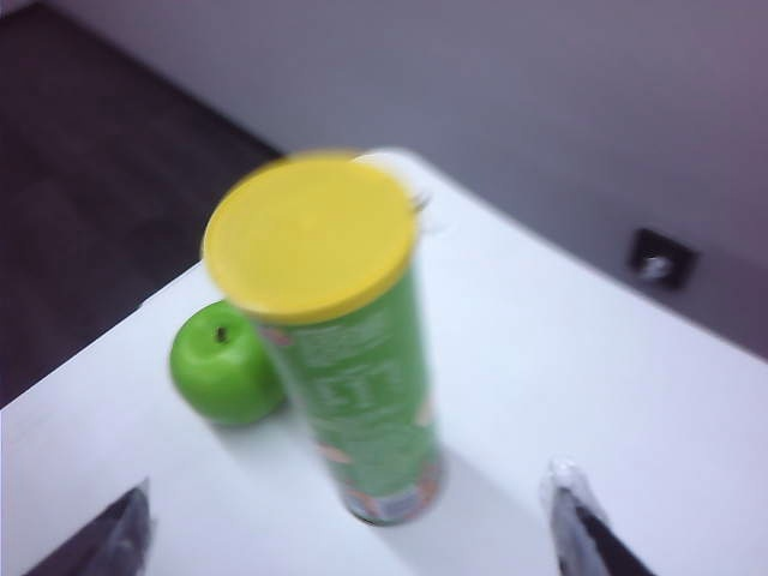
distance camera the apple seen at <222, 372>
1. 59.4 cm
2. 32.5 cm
2
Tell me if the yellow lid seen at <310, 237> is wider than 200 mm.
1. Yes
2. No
2
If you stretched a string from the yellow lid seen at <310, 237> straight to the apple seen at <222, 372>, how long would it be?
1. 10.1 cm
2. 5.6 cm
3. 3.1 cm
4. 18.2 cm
4
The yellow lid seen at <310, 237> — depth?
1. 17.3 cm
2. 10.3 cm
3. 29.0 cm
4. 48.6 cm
1
